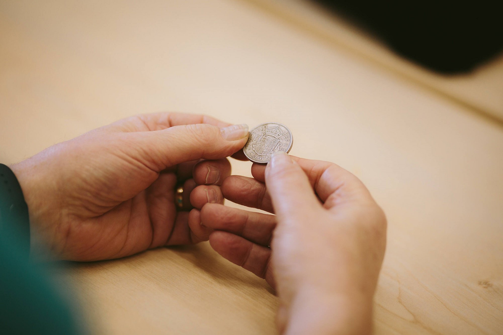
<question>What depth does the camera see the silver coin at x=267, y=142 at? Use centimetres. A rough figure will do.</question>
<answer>23 cm</answer>
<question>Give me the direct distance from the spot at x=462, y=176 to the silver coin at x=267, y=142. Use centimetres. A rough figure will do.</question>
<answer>20 cm</answer>
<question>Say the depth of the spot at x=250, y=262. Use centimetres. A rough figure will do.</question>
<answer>20 cm</answer>
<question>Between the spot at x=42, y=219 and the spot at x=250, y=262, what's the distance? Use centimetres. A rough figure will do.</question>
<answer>11 cm</answer>
